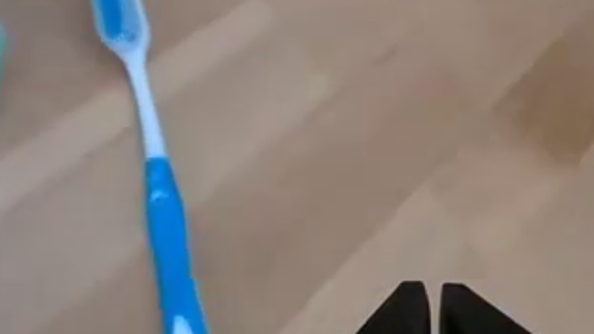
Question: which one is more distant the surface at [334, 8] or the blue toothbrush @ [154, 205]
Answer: the surface at [334, 8]

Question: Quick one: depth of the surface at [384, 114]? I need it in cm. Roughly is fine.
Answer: approximately 23cm

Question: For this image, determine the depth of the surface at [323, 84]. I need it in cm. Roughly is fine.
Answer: approximately 23cm

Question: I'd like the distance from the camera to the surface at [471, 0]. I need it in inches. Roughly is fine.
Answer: approximately 11in

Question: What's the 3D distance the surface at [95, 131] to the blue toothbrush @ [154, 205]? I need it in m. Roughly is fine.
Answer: approximately 0.03m

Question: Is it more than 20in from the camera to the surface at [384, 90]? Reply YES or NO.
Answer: NO

